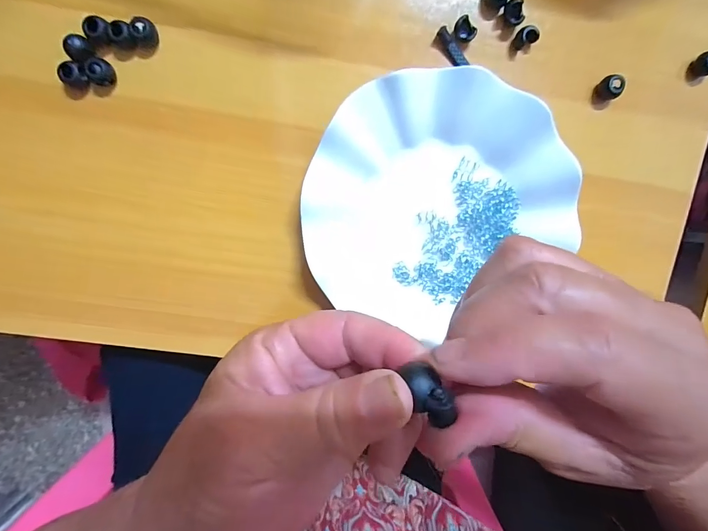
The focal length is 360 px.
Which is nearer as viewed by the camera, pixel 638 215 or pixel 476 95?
pixel 476 95

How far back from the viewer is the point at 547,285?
0.106 m

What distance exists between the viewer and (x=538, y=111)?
0.742 ft

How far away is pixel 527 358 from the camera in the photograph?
0.300 feet

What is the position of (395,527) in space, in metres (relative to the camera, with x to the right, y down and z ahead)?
(0.030, 0.184, 0.251)

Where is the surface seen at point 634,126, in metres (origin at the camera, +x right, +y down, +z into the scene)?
(0.229, -0.113, 0.281)

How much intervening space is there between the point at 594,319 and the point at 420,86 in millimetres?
190

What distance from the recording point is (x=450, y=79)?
227 millimetres

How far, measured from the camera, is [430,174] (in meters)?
0.252

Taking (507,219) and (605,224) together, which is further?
(605,224)

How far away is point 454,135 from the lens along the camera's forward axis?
24.3cm

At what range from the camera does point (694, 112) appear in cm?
25.5

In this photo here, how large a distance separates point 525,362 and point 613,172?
0.291 m

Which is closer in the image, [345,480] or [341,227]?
[341,227]

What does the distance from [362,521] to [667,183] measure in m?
0.345

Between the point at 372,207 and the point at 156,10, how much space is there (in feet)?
0.604

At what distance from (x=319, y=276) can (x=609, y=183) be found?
0.863ft

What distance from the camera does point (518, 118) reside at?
231 millimetres

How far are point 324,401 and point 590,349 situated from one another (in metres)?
0.079

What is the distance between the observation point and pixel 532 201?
0.245 m

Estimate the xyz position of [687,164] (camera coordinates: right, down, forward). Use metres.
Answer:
(0.254, -0.078, 0.261)
